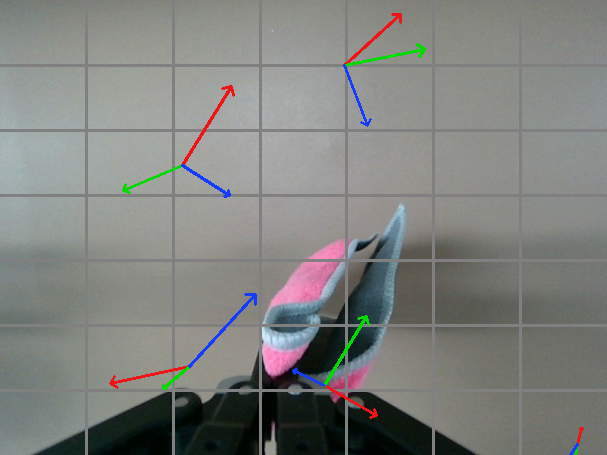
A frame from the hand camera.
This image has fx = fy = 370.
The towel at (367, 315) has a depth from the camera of 161 millimeters.
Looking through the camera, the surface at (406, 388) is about 463 millimeters away.
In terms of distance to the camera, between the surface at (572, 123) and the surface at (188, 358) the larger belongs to the surface at (188, 358).
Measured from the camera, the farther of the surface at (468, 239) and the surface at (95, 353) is the surface at (95, 353).
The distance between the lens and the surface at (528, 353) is 428 millimeters.
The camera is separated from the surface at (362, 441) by 103 millimeters.
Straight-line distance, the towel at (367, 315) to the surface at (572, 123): 370 millimeters.
